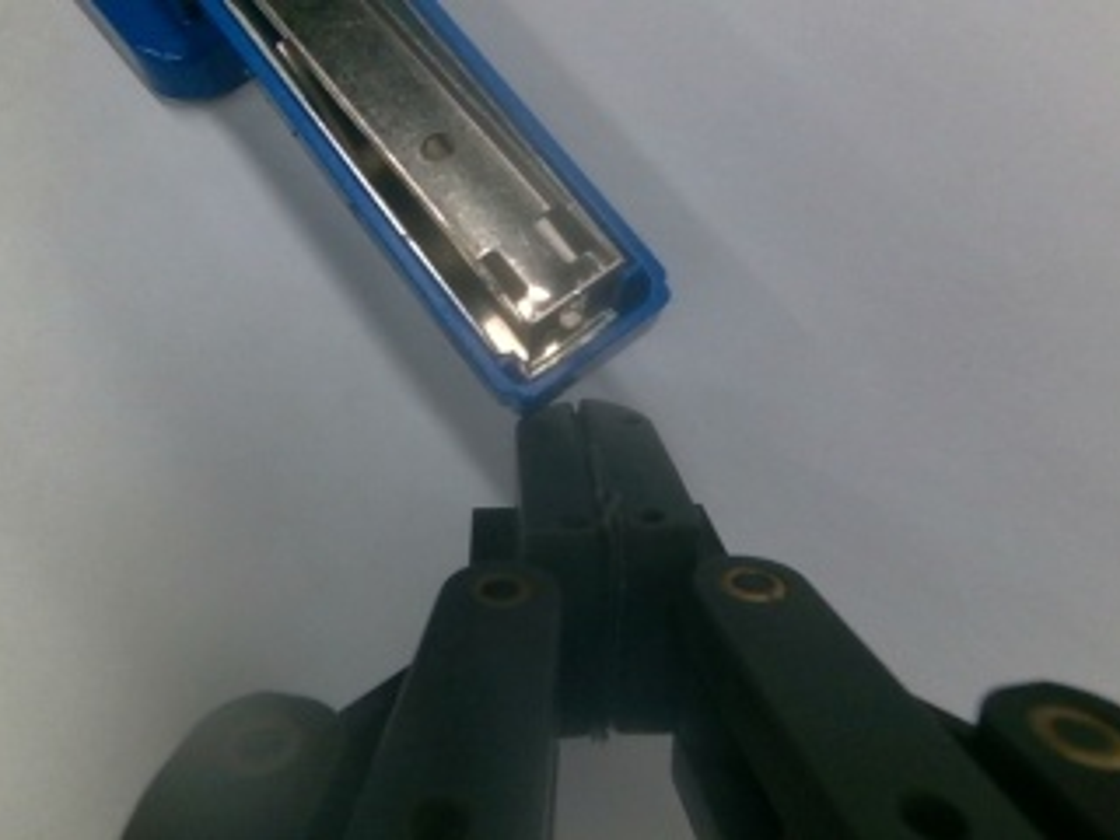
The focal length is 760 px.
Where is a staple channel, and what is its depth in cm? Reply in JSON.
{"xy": [470, 194], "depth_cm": 9.4}
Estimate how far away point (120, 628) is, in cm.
11.6
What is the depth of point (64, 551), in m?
0.118
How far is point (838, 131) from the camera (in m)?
0.131
